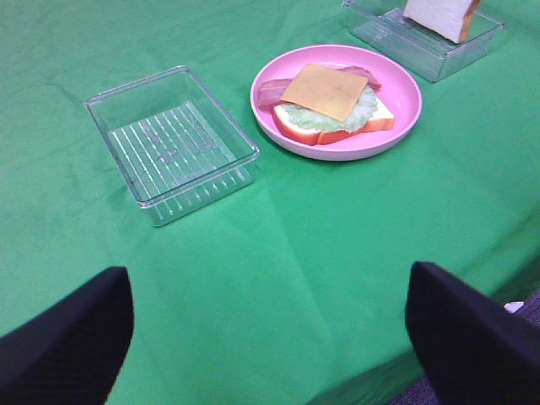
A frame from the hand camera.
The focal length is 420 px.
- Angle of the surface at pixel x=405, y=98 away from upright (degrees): 42 degrees
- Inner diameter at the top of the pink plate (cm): 20 cm
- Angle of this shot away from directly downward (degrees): 38 degrees
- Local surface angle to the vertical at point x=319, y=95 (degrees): 86 degrees
